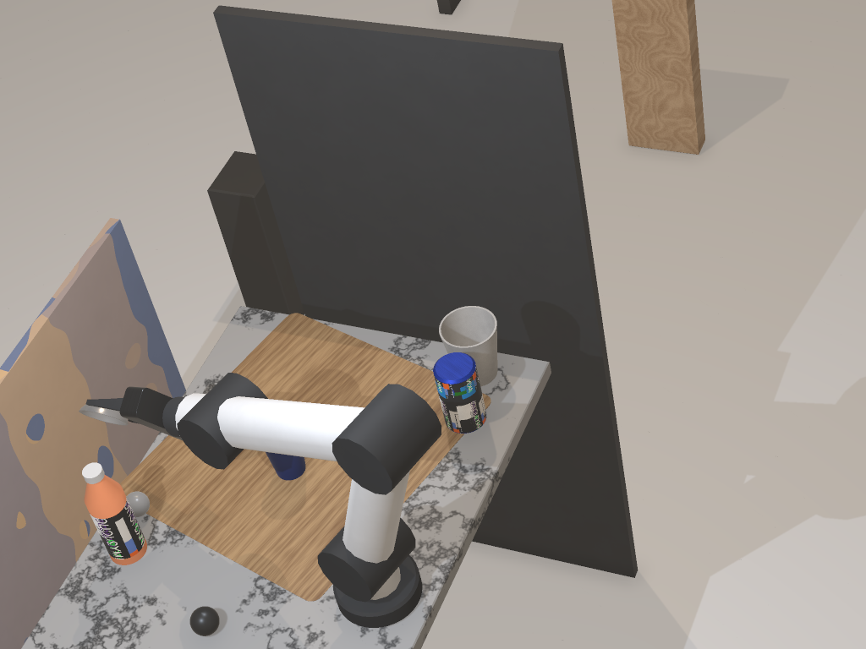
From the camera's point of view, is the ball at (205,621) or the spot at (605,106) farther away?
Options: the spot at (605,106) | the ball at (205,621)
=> the spot at (605,106)
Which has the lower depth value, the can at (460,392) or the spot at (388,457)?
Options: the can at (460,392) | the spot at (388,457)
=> the spot at (388,457)
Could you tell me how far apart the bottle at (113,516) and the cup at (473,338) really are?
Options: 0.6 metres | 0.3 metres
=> 0.6 metres
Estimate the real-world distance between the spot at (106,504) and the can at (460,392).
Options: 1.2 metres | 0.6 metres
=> 0.6 metres
